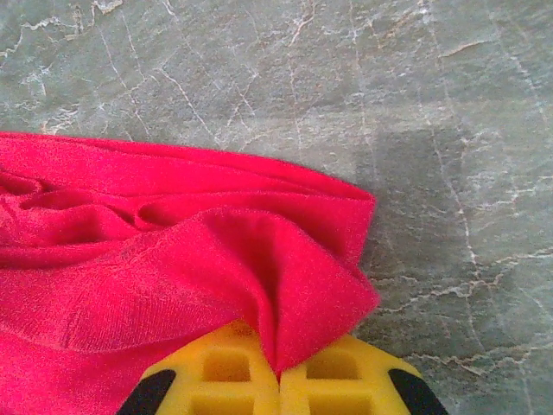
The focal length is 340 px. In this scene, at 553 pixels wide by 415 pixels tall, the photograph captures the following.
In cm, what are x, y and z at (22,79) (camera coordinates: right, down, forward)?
(-9.7, -4.7, 12.5)

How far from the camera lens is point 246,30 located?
94mm

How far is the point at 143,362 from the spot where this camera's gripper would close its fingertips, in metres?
0.043

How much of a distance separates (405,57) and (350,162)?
2.8 cm

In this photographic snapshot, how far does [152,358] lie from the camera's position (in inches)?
3.89

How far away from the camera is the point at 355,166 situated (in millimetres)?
88

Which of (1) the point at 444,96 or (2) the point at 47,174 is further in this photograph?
(2) the point at 47,174

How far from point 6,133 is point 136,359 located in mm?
100

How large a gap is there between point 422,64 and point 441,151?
0.070ft

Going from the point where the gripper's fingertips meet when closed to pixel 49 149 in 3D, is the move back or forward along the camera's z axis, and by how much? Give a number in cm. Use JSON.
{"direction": "forward", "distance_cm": 1.9}

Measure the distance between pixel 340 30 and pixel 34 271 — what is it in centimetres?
11.6

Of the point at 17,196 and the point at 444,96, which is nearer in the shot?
the point at 444,96

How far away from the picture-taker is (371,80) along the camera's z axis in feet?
0.277

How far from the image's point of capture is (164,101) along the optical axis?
0.345 ft

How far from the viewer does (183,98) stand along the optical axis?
0.103 meters

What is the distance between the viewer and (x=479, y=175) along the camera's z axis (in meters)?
0.078

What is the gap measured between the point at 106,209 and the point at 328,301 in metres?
0.073

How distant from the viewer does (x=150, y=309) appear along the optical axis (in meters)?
0.091

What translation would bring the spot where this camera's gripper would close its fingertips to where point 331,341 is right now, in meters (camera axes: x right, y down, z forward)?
(0.011, -0.005, -0.019)

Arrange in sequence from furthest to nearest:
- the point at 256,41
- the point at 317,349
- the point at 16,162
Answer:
the point at 16,162 → the point at 256,41 → the point at 317,349

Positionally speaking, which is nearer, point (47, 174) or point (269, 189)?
point (269, 189)

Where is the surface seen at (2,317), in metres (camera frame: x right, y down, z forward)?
(-0.083, 0.034, 0.100)

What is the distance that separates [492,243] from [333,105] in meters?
0.051

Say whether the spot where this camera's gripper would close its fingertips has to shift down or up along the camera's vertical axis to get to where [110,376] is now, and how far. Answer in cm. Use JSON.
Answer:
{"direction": "down", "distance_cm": 1.8}

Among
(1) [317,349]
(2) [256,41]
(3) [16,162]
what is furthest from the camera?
(3) [16,162]

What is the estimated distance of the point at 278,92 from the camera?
9.3 cm

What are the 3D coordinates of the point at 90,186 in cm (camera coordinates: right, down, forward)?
(-6.1, -0.6, 10.8)
